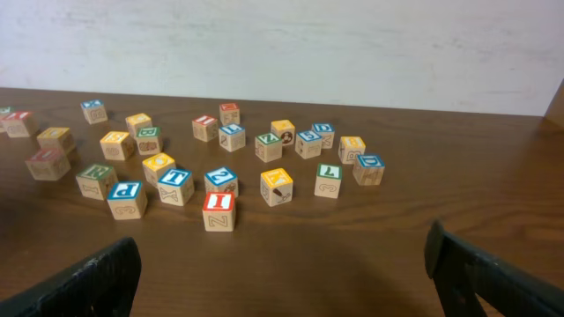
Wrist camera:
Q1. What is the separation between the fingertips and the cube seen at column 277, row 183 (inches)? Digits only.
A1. 9.2

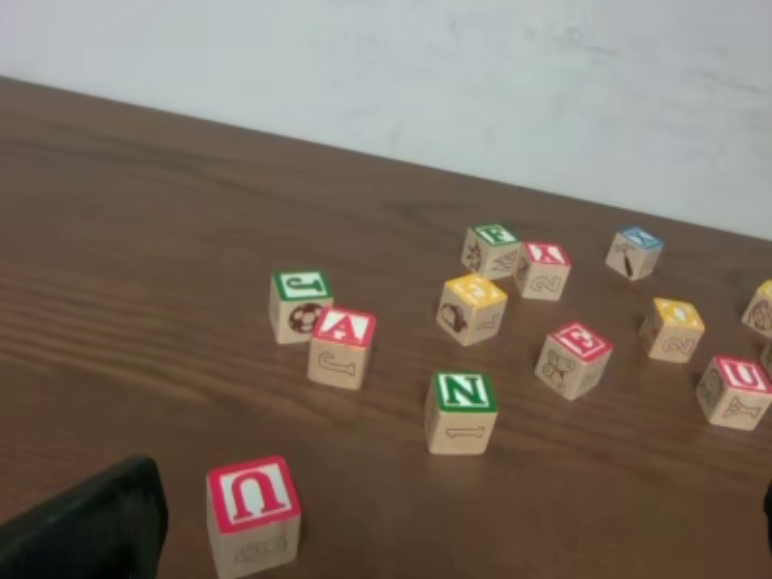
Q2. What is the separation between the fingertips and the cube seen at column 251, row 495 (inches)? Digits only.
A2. 6.8

